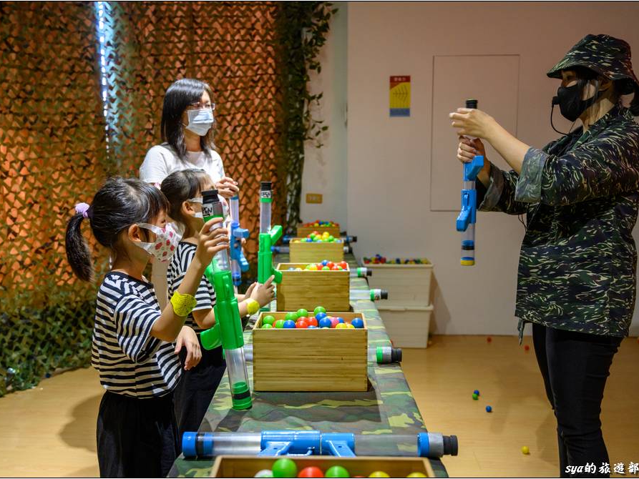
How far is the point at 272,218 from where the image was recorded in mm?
4830

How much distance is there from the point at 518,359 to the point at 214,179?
2.68 m

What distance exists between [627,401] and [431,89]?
2.61m

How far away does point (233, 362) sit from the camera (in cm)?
141

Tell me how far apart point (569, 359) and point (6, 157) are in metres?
3.44

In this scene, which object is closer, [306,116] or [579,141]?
[579,141]

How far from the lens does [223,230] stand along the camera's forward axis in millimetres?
1264

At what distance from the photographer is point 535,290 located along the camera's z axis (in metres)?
1.78

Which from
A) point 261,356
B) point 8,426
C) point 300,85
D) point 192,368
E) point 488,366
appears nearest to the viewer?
point 261,356

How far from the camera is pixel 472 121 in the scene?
170cm

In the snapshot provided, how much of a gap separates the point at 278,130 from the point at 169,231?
327 cm

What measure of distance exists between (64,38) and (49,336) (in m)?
1.97

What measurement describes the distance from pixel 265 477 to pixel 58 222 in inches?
140

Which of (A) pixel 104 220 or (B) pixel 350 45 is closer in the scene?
(A) pixel 104 220

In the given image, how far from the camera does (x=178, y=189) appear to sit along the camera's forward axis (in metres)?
2.00

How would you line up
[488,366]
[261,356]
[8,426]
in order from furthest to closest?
1. [488,366]
2. [8,426]
3. [261,356]

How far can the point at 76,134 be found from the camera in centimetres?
391

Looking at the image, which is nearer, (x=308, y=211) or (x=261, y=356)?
(x=261, y=356)

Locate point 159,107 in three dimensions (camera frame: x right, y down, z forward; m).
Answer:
(-1.17, -0.97, 4.29)

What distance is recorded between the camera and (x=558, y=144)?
188cm

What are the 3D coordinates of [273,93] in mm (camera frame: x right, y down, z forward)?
(-367, -1172, 4701)

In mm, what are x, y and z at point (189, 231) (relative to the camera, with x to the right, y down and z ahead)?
(-446, -28, 2009)

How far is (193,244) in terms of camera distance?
1924 millimetres
